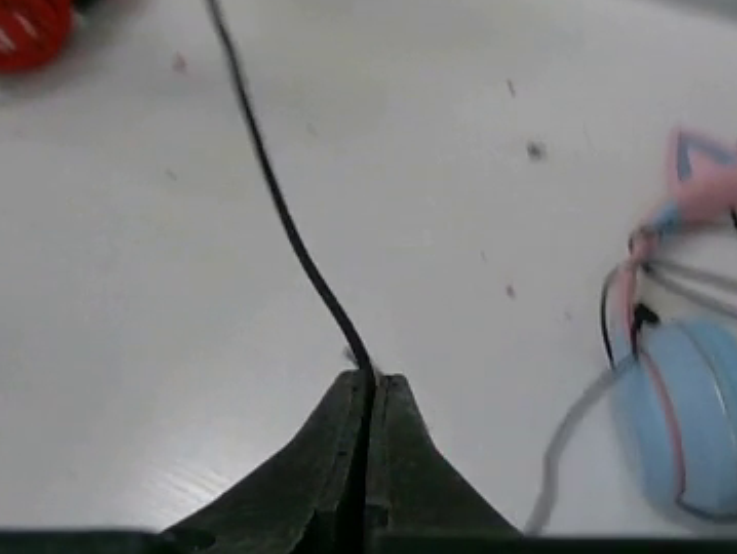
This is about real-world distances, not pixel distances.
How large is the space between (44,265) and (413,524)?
46.5cm

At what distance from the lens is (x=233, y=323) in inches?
18.06

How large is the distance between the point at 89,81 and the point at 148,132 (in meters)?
0.072

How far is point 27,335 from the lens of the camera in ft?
1.561

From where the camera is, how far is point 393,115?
51.3 cm

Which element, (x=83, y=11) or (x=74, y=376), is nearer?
(x=74, y=376)

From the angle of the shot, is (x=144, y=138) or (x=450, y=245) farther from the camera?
(x=144, y=138)

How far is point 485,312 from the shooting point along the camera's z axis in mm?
437

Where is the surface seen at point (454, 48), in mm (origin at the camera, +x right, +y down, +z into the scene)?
(57, -151, 533)

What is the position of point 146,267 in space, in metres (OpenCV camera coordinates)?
(-0.132, -0.005, 0.486)

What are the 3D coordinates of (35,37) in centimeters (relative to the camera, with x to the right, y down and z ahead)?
(-21.8, -15.7, 53.8)

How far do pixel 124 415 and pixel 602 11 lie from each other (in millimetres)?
392

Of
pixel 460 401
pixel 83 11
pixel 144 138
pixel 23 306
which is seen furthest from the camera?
pixel 83 11

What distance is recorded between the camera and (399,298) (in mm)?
450

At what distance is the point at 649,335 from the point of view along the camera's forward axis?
0.361 metres

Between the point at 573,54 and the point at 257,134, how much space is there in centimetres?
20.9

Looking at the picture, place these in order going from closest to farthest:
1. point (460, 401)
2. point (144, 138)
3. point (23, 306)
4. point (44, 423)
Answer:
point (460, 401), point (44, 423), point (23, 306), point (144, 138)

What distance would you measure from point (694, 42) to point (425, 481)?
49.1 centimetres

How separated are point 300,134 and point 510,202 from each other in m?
0.142

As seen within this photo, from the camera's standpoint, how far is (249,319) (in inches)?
18.02

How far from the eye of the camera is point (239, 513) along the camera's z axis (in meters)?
0.083

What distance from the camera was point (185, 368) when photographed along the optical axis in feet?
1.474

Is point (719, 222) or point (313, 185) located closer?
point (719, 222)
